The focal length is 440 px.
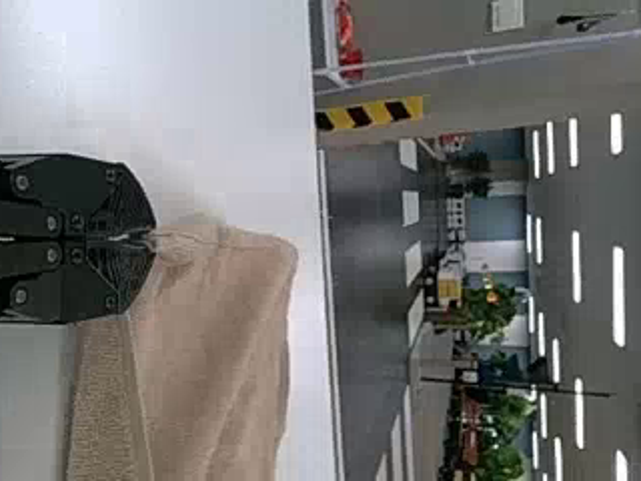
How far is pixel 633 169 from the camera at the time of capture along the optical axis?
16.534 feet

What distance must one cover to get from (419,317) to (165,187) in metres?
8.01

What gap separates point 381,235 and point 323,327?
4495 millimetres

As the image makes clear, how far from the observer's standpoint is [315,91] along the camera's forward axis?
2.10 m

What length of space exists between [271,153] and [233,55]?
0.359 feet

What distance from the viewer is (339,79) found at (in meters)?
1.90

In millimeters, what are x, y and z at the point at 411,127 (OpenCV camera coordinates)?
(474, -593, 2294)

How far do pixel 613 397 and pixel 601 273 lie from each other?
66.03 inches

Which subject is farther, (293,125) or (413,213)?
(413,213)

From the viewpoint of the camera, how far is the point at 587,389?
7.26 metres

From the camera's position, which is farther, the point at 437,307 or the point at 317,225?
the point at 437,307

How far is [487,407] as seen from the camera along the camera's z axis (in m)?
11.87

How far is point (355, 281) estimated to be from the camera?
3904mm

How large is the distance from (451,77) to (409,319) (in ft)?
17.14

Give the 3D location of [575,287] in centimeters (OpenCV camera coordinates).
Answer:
(446.3, 82.5, 778.4)

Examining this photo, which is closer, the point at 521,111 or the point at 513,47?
the point at 513,47

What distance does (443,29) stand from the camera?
1922mm

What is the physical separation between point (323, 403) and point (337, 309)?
2.81m

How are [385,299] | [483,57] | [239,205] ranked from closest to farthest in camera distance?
[239,205], [483,57], [385,299]

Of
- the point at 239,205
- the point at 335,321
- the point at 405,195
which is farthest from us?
the point at 405,195

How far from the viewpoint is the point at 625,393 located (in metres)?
5.50

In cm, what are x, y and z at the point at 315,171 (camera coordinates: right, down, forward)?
(-0.8, -9.4, 58.9)

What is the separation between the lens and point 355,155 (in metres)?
4.08
